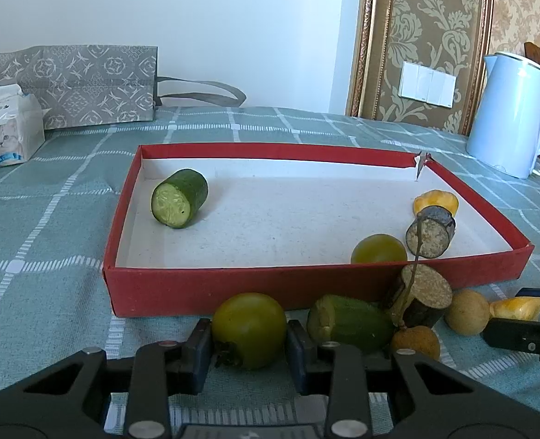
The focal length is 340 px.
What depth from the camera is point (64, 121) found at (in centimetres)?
42.3

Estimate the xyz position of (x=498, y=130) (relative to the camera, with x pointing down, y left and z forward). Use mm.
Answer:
(-177, -437, 539)

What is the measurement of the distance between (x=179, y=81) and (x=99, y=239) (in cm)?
45.9

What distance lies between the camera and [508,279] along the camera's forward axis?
0.24m

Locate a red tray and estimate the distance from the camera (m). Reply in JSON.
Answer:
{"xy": [206, 289], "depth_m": 0.165}

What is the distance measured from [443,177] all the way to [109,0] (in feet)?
2.47

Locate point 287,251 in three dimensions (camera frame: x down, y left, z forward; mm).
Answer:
(22, -12, 236)

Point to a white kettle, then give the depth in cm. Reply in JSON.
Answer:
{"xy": [518, 114], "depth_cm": 50.9}

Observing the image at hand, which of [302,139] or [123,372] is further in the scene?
[302,139]

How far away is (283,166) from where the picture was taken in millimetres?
344

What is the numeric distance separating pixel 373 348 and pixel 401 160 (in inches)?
10.96

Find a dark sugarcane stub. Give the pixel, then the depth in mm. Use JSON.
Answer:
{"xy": [430, 234], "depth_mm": 242}

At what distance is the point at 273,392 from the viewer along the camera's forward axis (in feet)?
0.46

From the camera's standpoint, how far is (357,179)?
0.36 meters

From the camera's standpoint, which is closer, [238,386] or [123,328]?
[238,386]

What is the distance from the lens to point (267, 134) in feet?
1.60

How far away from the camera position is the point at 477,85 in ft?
2.55

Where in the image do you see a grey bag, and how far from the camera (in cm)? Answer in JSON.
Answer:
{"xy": [86, 81], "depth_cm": 43.0}

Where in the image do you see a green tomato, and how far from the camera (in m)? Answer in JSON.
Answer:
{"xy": [379, 249], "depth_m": 0.198}

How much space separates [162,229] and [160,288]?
0.09 metres

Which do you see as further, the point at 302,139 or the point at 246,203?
the point at 302,139

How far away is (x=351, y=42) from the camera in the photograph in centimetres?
70.0
